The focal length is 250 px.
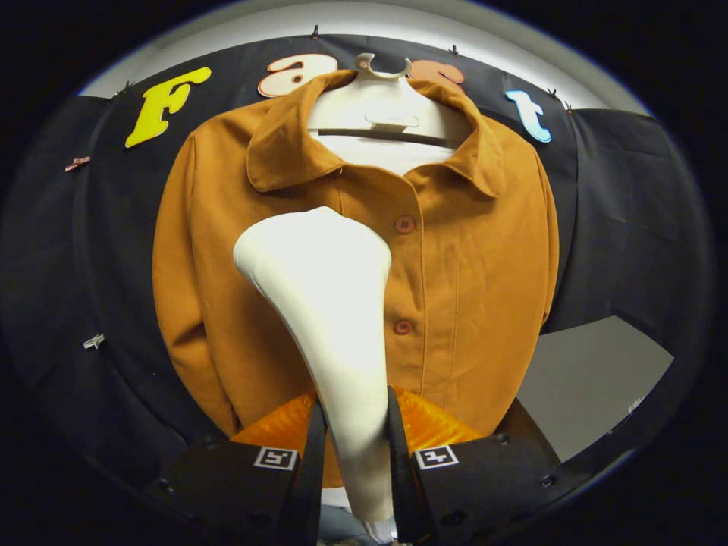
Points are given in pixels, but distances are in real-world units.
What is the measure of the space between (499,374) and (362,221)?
248mm

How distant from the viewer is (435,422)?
0.293ft

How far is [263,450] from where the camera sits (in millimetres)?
59

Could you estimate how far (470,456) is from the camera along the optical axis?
0.176ft

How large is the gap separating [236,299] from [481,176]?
23.4 cm

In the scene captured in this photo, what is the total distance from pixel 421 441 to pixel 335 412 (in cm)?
4.6

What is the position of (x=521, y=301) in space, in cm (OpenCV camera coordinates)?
(16.9, 3.3, 22.7)

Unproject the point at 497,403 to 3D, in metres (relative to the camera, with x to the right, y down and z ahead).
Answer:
(0.173, 0.187, 0.241)

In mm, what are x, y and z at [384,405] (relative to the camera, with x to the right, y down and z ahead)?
(10, 76, 108)

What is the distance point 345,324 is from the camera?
105 millimetres

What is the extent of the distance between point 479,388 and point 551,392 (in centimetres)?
15.6

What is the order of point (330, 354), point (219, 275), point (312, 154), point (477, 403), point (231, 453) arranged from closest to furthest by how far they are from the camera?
point (231, 453) < point (330, 354) < point (312, 154) < point (219, 275) < point (477, 403)

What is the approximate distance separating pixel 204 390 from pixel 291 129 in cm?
28.4

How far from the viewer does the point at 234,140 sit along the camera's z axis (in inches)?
6.32

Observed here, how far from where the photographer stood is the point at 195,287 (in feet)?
0.57

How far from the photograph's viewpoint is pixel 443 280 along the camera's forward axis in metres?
0.21

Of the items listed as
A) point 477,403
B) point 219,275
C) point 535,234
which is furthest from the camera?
point 477,403

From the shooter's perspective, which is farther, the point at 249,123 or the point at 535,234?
the point at 535,234

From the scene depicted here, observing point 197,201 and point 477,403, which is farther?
point 477,403

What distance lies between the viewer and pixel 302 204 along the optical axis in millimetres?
178

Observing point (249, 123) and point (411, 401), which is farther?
point (249, 123)

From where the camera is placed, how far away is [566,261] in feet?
2.73

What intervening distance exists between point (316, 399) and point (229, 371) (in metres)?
0.12
